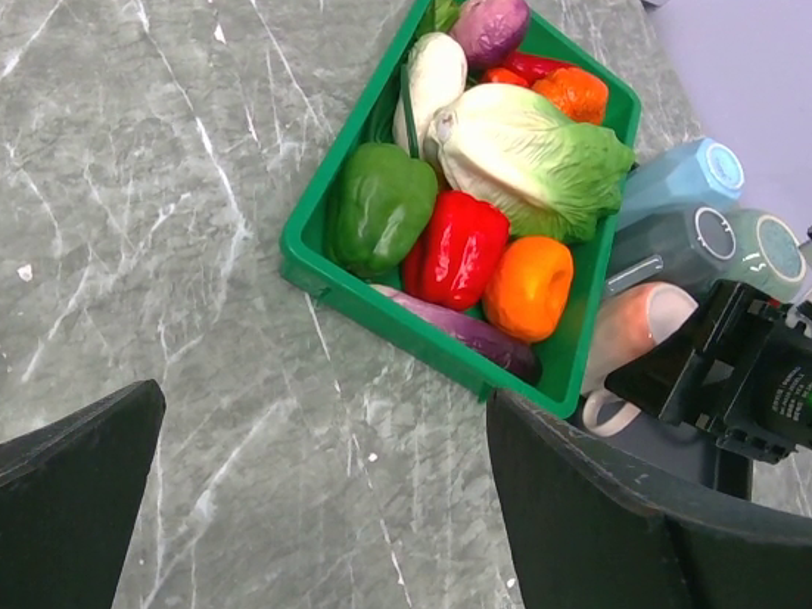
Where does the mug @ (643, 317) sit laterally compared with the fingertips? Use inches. Right: 9.2 in.
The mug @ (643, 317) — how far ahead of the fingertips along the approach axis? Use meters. Around 0.209 m.
